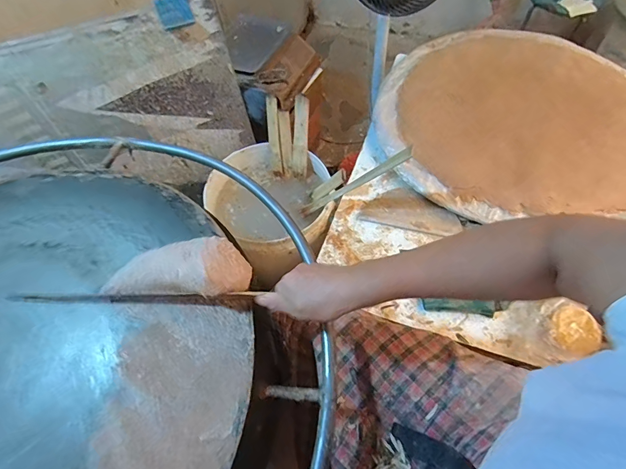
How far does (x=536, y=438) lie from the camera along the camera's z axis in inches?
9.74

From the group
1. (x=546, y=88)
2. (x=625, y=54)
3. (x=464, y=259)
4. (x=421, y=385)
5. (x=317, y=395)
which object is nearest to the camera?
(x=464, y=259)

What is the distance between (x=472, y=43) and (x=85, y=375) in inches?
44.15

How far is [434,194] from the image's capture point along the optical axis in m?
0.745

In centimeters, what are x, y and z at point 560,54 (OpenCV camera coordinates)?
(67.4, -49.1, 92.0)

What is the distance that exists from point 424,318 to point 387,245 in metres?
0.164

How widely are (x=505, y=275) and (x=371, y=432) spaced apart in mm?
296

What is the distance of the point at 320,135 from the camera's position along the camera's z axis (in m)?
1.795

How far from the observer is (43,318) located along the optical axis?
0.496 meters

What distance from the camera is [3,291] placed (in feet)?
1.686

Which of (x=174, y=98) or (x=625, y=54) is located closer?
(x=174, y=98)

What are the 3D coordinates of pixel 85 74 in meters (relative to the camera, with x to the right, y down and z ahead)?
(-0.475, -0.338, 0.774)

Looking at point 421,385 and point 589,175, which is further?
point 589,175

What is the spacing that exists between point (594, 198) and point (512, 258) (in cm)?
52.3

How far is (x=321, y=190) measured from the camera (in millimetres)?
803

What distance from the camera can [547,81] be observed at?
0.880 metres

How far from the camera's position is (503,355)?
1.969ft

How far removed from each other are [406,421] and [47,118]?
916 mm

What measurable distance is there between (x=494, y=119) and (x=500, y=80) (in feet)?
0.524

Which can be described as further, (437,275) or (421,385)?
(421,385)

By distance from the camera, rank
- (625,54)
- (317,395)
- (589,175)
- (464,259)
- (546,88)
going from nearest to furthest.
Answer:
(464,259) < (317,395) < (589,175) < (546,88) < (625,54)

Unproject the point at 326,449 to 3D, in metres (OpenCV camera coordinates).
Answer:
(0.017, 0.246, 0.426)

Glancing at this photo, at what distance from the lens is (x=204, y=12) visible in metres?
0.764
